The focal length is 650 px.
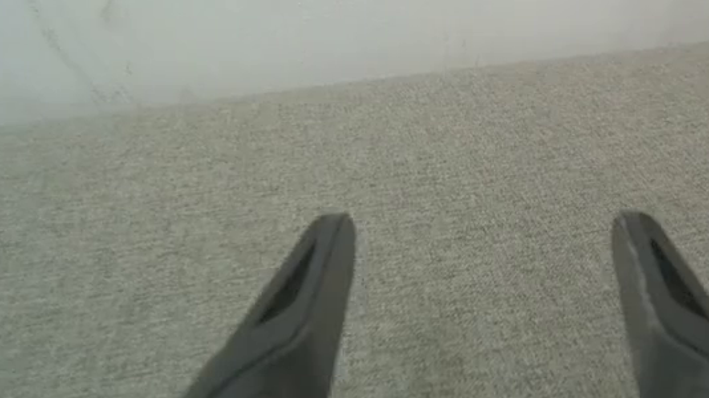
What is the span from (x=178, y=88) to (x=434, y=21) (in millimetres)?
159

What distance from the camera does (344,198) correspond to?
21.0 cm

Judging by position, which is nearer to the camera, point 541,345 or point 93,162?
point 541,345

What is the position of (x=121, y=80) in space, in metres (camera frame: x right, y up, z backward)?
(-0.135, 0.071, -0.422)

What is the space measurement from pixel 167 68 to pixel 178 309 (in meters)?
0.265

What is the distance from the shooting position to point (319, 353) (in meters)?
0.088

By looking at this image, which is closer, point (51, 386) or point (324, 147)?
point (51, 386)

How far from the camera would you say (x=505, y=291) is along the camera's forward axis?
16.7 centimetres

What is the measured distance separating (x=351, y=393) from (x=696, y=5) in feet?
1.215

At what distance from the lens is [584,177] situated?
7.82 inches

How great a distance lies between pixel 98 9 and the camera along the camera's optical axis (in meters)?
0.394

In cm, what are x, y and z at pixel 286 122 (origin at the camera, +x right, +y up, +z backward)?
(-2.5, 2.9, -26.1)

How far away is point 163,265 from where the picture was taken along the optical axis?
0.199 meters

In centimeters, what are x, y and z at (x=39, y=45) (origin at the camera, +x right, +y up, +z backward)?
(-17.5, 8.8, -40.9)

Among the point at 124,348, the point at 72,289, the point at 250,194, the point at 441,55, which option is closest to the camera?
the point at 124,348

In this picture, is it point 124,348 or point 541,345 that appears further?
point 124,348

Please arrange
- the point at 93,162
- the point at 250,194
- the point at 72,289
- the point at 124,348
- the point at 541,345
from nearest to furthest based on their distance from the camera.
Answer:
the point at 541,345
the point at 124,348
the point at 72,289
the point at 250,194
the point at 93,162

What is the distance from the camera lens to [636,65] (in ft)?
0.831

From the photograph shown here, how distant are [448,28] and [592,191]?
23.2 cm

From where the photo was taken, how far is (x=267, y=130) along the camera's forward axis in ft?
0.851

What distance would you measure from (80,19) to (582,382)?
0.354 metres

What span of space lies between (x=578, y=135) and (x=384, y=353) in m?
0.107

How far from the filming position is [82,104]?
43.1cm
